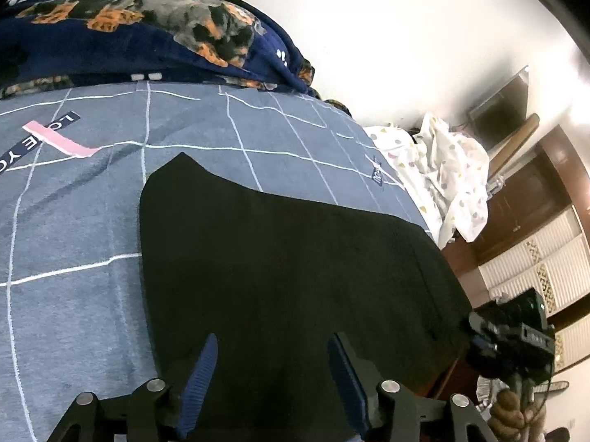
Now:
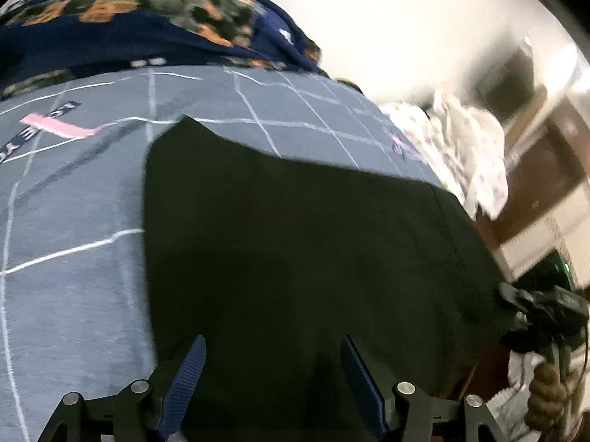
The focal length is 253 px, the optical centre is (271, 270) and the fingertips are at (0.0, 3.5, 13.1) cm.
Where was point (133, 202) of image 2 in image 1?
[127, 228]
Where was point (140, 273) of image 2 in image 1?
[134, 293]
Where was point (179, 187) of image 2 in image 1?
[169, 218]
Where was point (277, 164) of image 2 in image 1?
[260, 197]
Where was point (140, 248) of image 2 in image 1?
[134, 270]
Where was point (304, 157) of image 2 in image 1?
[285, 190]
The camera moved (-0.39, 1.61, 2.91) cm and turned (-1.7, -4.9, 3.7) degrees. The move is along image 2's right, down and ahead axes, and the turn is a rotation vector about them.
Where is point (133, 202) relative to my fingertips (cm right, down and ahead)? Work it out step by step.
Match in image 1: (127, 228)
Lens distortion: too large to triangulate
Depth by eye: about 15.4 cm
Right of the camera: about -9.7 cm
Down from the camera: about -4.8 cm
Offset = (right, down, depth) - fingertips = (-9.7, -4.8, 15.4) - (0.0, 3.5, 13.1) = (-9.7, -8.3, 2.3) cm
Is that point where the fingertips would close? no
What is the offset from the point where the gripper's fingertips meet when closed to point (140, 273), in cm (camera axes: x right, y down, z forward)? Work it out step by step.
Match in image 1: (134, 293)
Lens distortion: too large to triangulate
Depth by eye: about 13.7 cm
Right of the camera: about -7.8 cm
Down from the camera: about 0.1 cm
Offset = (right, down, depth) - fingertips = (-7.8, 0.1, 13.7) - (0.0, 3.5, 13.1) = (-7.8, -3.4, 0.6) cm
Is that point where the fingertips would close? no
